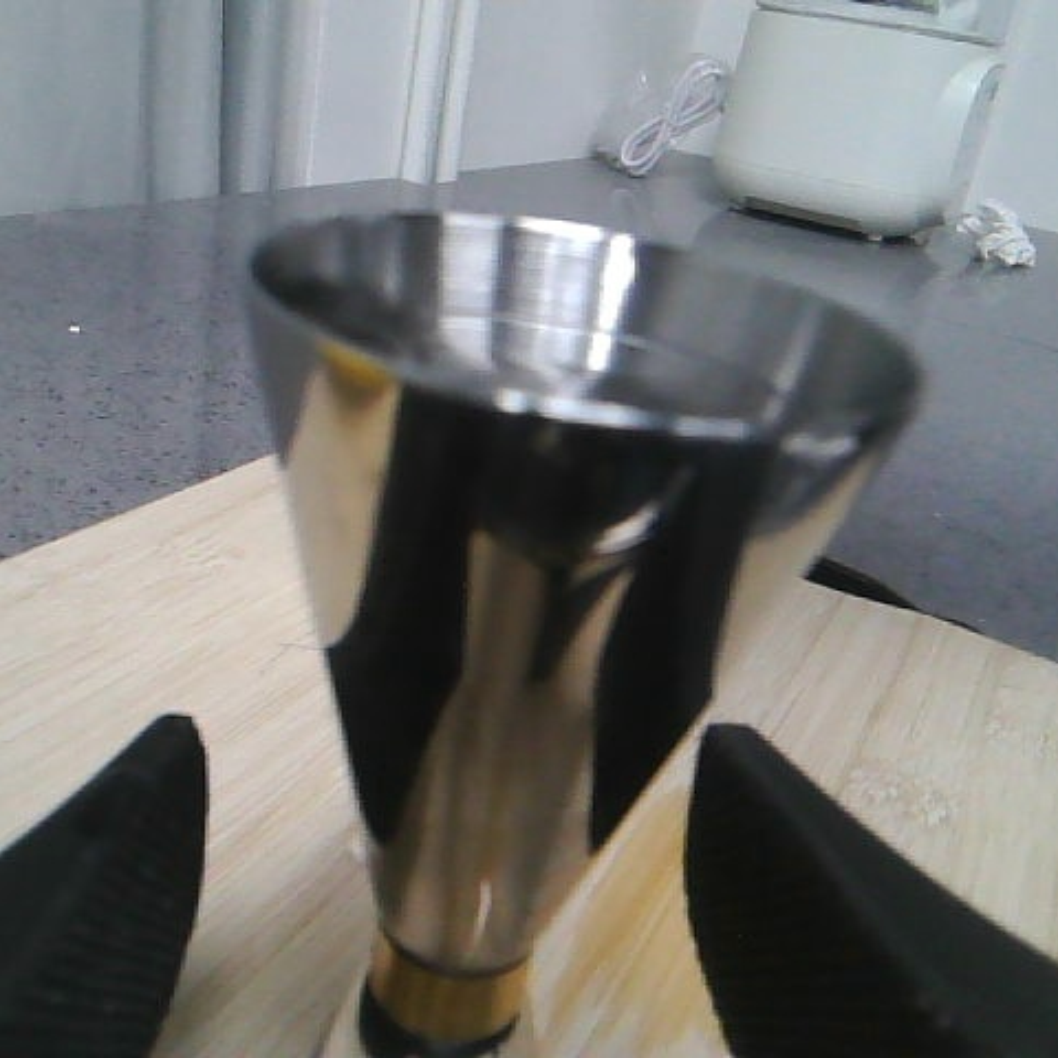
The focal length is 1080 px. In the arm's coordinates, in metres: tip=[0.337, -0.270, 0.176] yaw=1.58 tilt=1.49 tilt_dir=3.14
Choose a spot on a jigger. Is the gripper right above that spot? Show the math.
Jigger: at (567, 441)
Where the gripper would land: below the picture
Offset right in the picture ≈ -0.002 m
Offset up in the picture ≈ -0.034 m, after correcting for the viewing angle (in raw pixels, the point is above the landing spot)
Picture right, in the arm's axes = (cos(yaw), sin(yaw)) = (cos(1.58), sin(1.58)) = (-0.009, 1.000)
Picture up, in the arm's axes = (-sin(yaw), cos(yaw)) = (-1.000, -0.009)
Move = offset right · picture right + offset up · picture up = -0.002 · (-0.009, 1.000) + (-0.034) · (-1.000, -0.009) = (0.034, -0.002) m
Target = tip + move = (0.337, -0.270) + (0.034, -0.002) = (0.371, -0.272) m
Length of the move = √(0.034² + (-0.002)²) = 0.034 m
Lined up (within 0.02 m)? 0.034 ≥ 0.02, so no
